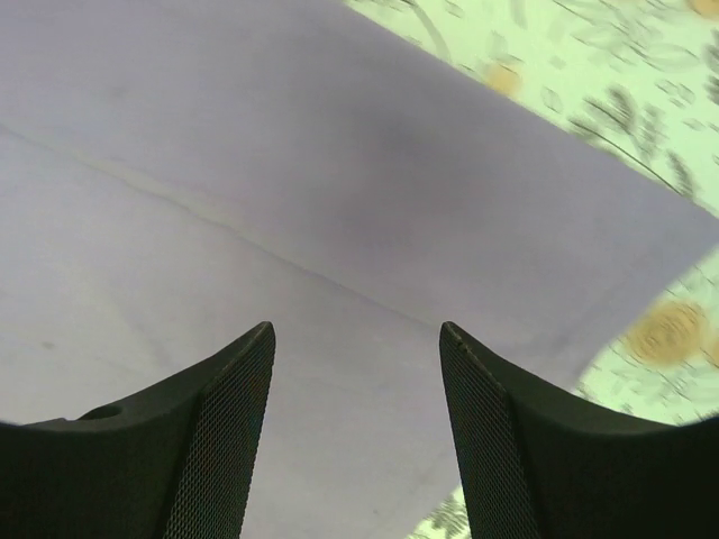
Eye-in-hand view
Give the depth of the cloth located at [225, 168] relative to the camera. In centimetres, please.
21.5
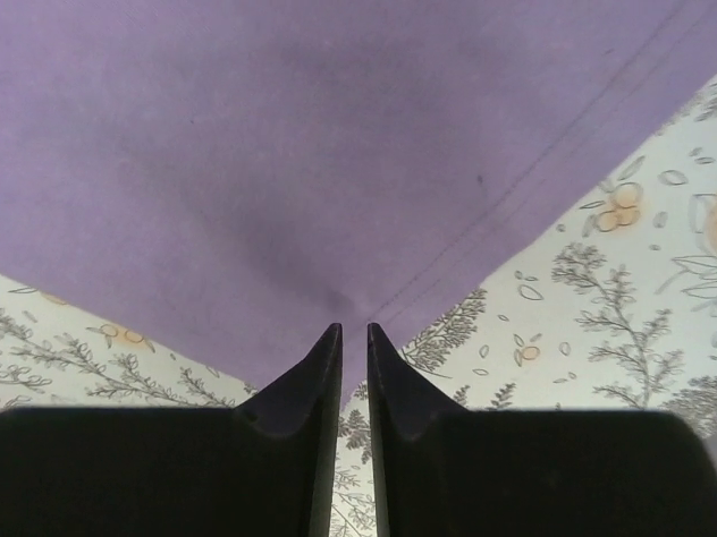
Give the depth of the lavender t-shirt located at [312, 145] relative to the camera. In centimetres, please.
13.0
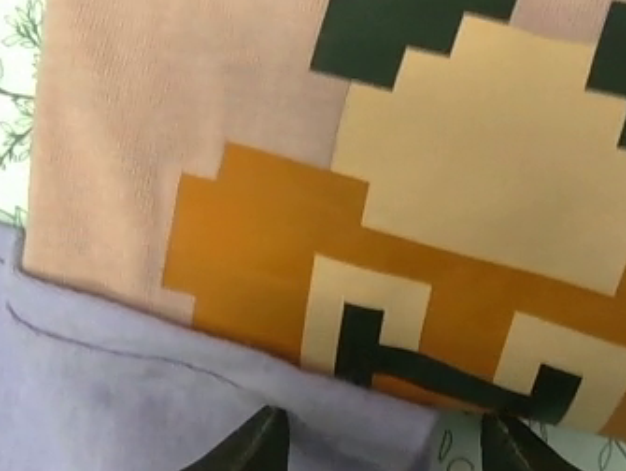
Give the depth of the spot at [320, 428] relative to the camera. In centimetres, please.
13.9
